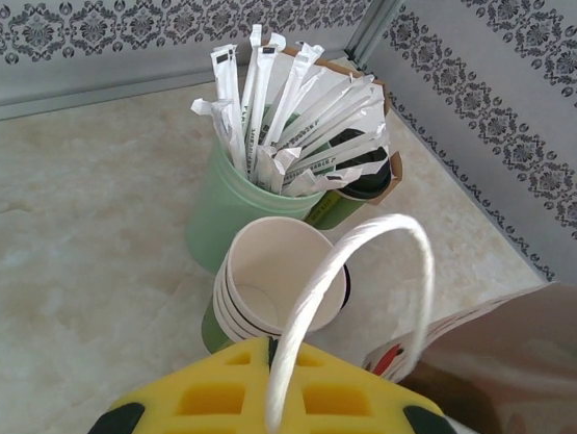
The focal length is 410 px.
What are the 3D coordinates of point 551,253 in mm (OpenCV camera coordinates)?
(438, 61, 695)

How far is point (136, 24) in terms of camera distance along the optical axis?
48.9 centimetres

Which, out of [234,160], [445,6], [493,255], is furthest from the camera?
[445,6]

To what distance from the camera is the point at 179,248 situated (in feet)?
1.425

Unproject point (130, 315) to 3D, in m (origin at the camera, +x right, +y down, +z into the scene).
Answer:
(-0.149, 0.093, 0.379)

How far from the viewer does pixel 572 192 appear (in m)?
0.640

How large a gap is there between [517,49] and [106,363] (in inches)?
27.33

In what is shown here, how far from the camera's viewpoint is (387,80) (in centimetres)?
81.4

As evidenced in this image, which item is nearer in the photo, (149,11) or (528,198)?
(149,11)

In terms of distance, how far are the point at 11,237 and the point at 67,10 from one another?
24.8cm

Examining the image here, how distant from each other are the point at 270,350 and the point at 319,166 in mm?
286

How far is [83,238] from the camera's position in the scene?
39.9cm

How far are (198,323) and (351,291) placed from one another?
0.188m

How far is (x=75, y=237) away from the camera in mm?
396

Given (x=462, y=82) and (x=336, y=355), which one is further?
(x=462, y=82)

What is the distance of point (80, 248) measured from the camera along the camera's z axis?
39.3 centimetres

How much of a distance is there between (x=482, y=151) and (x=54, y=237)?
672 mm

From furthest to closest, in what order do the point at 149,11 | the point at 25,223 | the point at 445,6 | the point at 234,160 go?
the point at 445,6
the point at 149,11
the point at 25,223
the point at 234,160

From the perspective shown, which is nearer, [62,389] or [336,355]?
[62,389]

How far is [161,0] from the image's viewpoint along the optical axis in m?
0.483

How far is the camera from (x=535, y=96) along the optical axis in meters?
0.633

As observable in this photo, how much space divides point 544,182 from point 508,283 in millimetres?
187

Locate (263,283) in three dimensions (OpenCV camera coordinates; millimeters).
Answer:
(-23, 61, 375)
